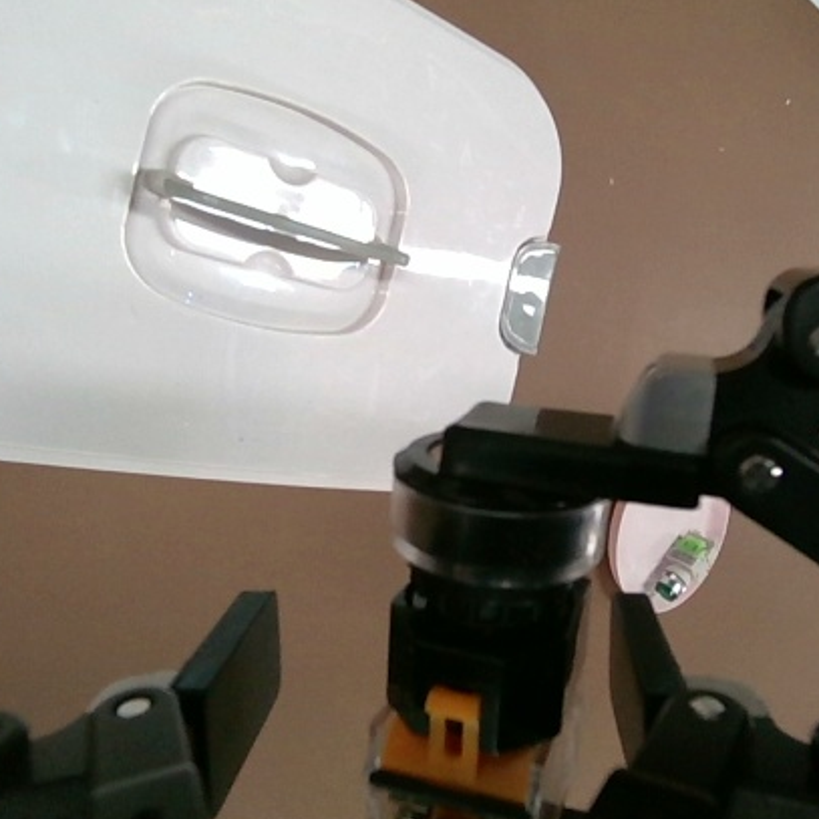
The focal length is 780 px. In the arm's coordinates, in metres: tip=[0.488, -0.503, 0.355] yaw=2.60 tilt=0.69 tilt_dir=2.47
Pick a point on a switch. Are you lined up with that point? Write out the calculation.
Switch: pixel (475, 675)
Spot straight below the gripper: (442, 653)
Error right in the image ~ -0.003 m
Error up in the image ~ 0.004 m
Image right, in the arm's axes = (cos(yaw), sin(yaw)) = (cos(2.60), sin(2.60)) = (-0.857, 0.516)
Image up, in the arm's axes = (-sin(yaw), cos(yaw)) = (-0.516, -0.857)
Move = error right * image right + error up * image up = -0.003 * (-0.857, 0.516) + 0.004 * (-0.516, -0.857) = (0.001, -0.005) m
New position = tip + move = (0.488, -0.503) + (0.001, -0.005) = (0.489, -0.508) m
Length of the move = sqrt(0.001**2 + (-0.005)**2) = 0.005 m
Lined up (within 0.02 m)? 0.005 < 0.02, so yes
